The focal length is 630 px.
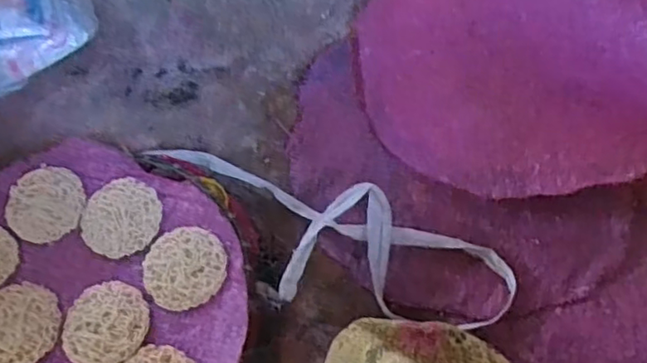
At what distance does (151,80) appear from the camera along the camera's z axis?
0.730 m

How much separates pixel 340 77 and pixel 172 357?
346 mm

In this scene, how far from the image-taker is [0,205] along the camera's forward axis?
0.633 metres

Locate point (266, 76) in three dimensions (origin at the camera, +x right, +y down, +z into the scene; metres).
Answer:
(-0.065, -0.120, 0.721)

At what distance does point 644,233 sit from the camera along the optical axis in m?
0.596

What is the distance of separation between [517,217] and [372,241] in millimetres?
144

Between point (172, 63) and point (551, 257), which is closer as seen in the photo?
point (551, 257)

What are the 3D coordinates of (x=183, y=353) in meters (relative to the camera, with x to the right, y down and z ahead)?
(-0.121, 0.149, 0.544)

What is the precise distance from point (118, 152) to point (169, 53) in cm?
16.2

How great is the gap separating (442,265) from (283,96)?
26.0cm

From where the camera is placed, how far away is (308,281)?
607 mm

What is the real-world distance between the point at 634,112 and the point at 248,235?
410 mm

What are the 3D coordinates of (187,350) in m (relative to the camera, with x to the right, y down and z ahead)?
(-0.119, 0.148, 0.550)

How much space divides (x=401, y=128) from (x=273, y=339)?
0.829 feet

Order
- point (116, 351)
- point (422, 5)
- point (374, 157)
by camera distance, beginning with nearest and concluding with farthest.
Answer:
point (116, 351), point (374, 157), point (422, 5)

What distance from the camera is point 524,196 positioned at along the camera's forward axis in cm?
61.0

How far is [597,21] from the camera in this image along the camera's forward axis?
0.694 metres

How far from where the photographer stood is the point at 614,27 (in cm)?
69.1

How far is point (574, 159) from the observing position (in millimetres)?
607

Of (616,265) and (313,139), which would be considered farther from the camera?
(313,139)

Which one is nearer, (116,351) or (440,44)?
(116,351)

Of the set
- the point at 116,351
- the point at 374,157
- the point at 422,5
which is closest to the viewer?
the point at 116,351

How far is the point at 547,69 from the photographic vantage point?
0.683m
